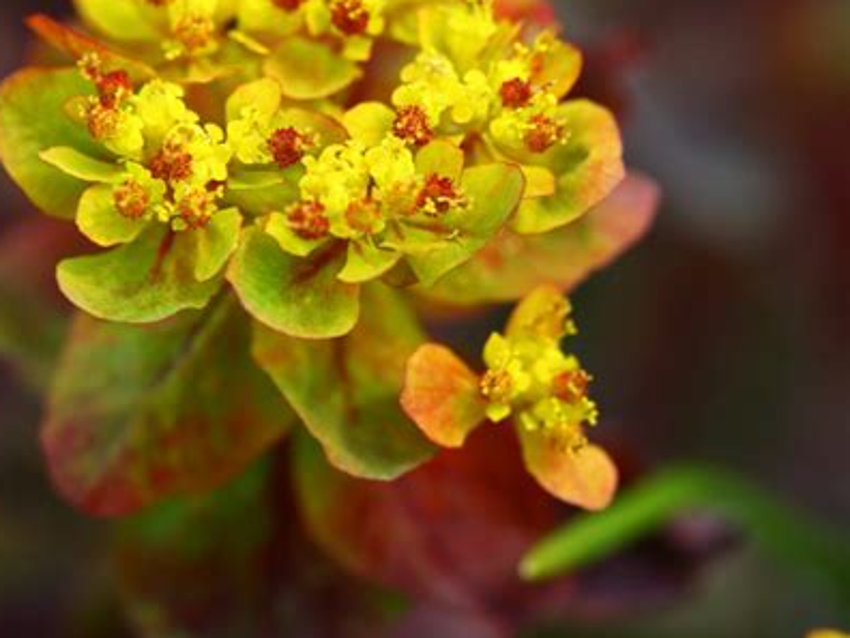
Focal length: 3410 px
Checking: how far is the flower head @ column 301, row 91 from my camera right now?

around 317 mm

